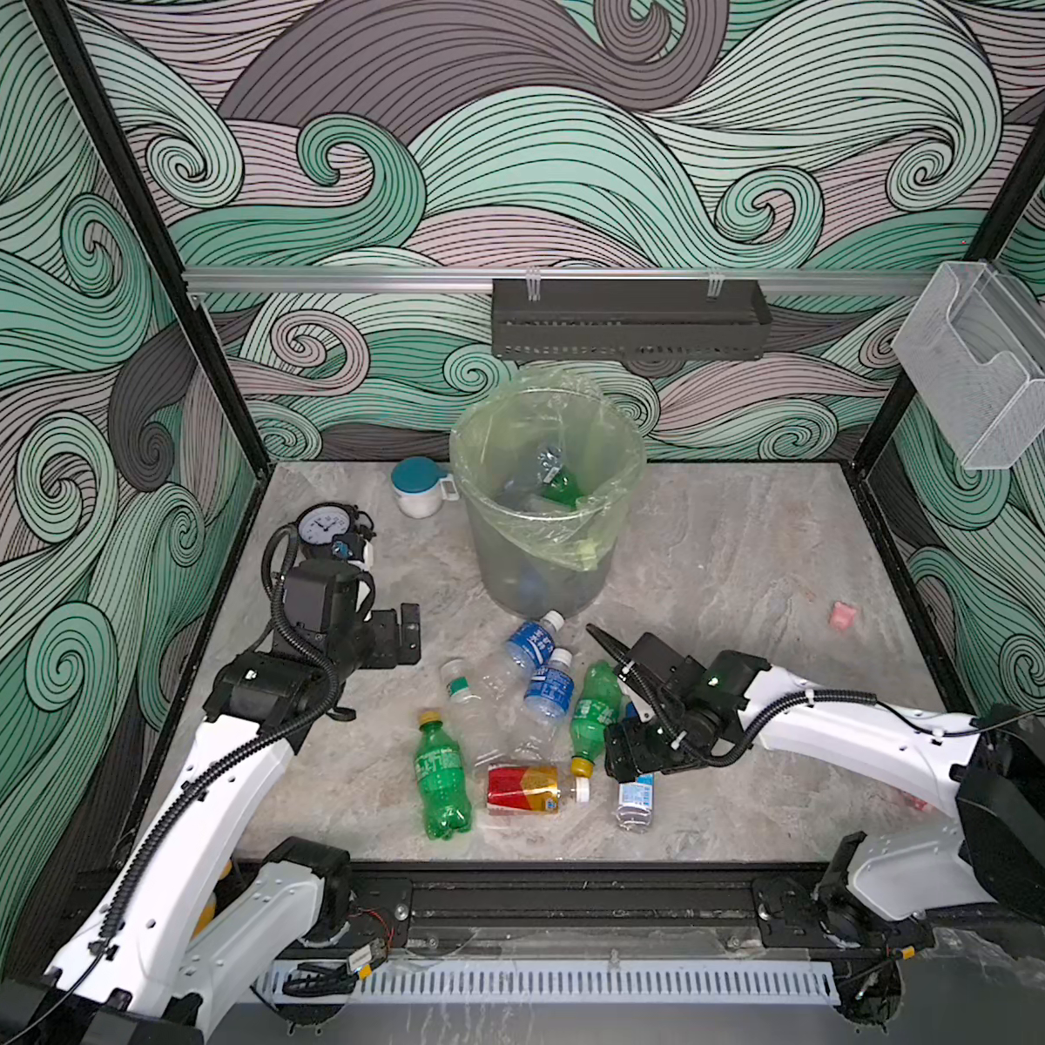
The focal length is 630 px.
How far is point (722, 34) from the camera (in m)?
0.747
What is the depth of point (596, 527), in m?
0.818
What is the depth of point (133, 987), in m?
0.378
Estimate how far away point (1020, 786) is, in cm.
47.6
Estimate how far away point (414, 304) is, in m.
1.027
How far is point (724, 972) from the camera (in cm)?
71.5
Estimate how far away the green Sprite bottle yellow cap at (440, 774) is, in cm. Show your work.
Opposite edges: (429, 709), (451, 838)
Actual span ≈ 16.6 cm
Span in the image = √((451 - 429)² + (838 - 709)²) = 131 px
Depth = focal length · actual span / span in the image = 630 · 16.6 / 131 = 79.8 cm
